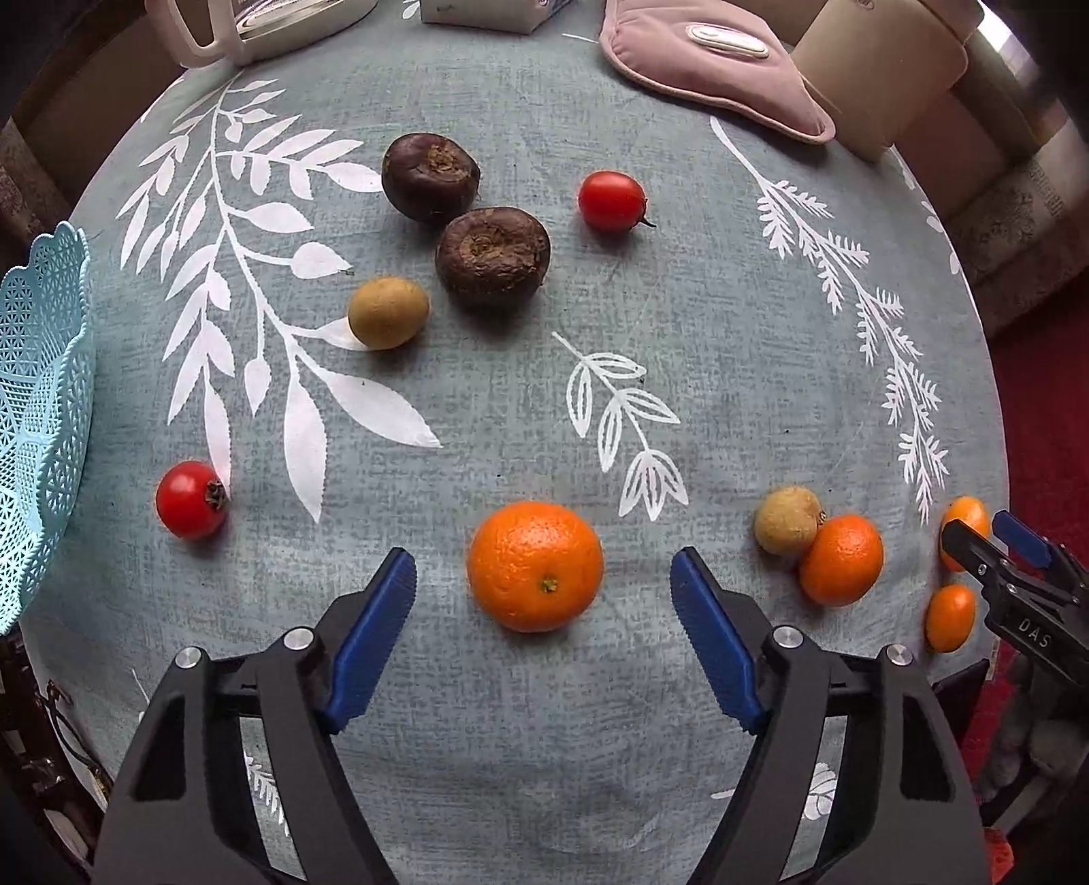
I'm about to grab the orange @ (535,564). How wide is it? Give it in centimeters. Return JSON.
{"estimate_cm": 3.9}
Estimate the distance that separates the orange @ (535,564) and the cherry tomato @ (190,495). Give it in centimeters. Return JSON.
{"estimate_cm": 12.0}
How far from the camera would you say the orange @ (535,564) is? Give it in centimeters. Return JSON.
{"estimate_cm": 10.9}
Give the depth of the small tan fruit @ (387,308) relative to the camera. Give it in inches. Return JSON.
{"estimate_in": 4.9}
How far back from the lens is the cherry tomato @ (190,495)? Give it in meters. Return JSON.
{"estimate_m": 0.107}
